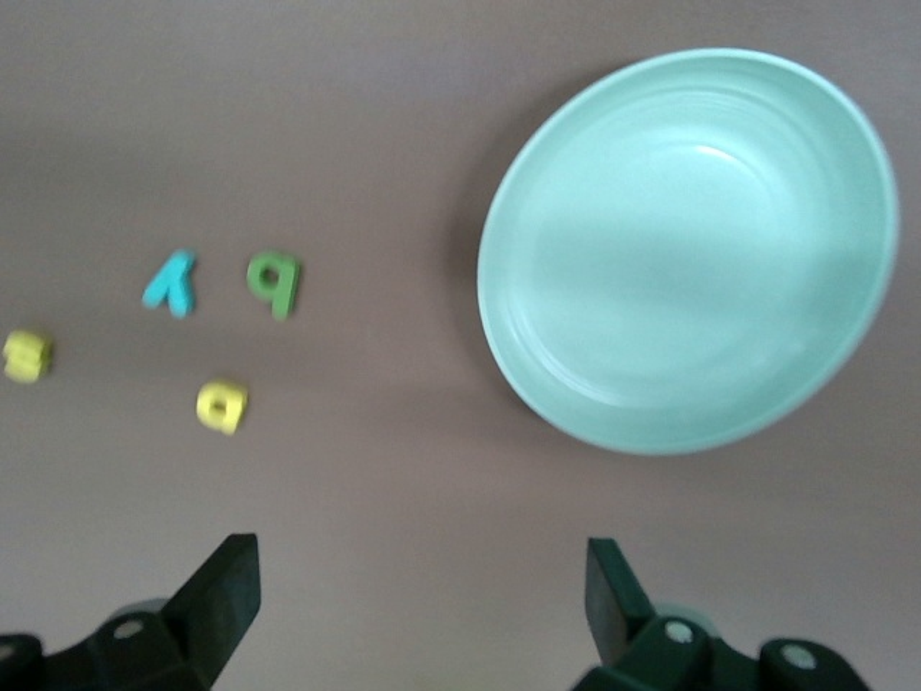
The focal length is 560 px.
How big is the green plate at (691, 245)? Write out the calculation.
True span ~ 19.8 cm
Edges: (531, 407), (844, 93)
Span in pixels = sqrt((844 - 531)**2 + (407 - 93)**2) = 443 px
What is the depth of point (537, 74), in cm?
25.7
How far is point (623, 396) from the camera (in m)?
0.313
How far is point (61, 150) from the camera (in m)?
0.272
